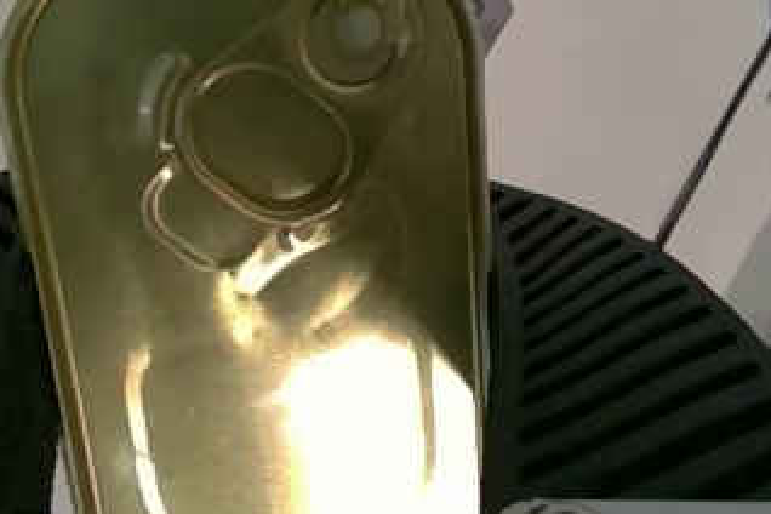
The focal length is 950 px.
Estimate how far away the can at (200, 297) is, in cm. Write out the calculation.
Real span: about 5.2 cm
Edges: (44, 311), (486, 272)
Apparent span = sqrt((486 - 44)^2 + (311 - 272)^2) = 444 px
Depth = focal length * real span / apparent span = 950 * 5.2 / 444 = 11.1 cm
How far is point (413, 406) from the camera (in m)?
0.115
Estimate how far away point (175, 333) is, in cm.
11.2
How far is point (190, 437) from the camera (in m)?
0.114
